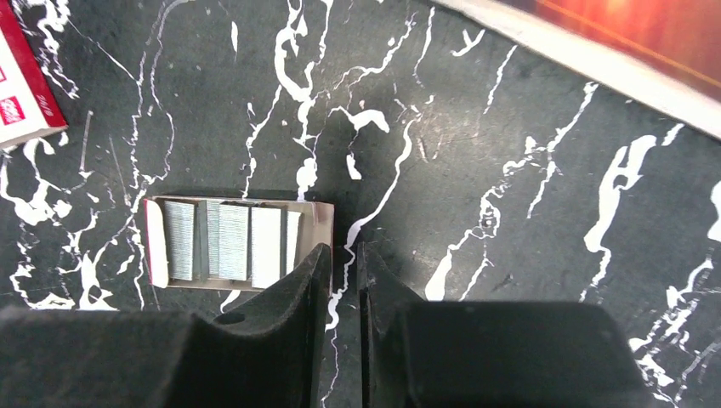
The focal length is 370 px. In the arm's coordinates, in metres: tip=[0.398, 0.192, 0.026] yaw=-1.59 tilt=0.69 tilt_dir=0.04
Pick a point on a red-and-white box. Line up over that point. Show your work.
Red-and-white box: at (31, 116)
Where the gripper would land: (344, 242)
Error right in the image ≈ -0.120 m
Error up in the image ≈ 0.054 m
Image right, in the arm's axes = (cos(yaw), sin(yaw)) = (cos(-1.59), sin(-1.59)) = (-0.019, -1.000)
Image up, in the arm's axes = (-sin(yaw), cos(yaw)) = (1.000, -0.019)
Move = error right * image right + error up * image up = -0.120 * (-0.019, -1.000) + 0.054 * (1.000, -0.019) = (0.056, 0.119) m
New position = tip + move = (0.398, 0.192) + (0.056, 0.119) = (0.454, 0.311) m
Length of the move = sqrt(0.056^2 + 0.119^2) = 0.132 m
Lined up before the move (within 0.02 m)? 0.132 >= 0.02, so no
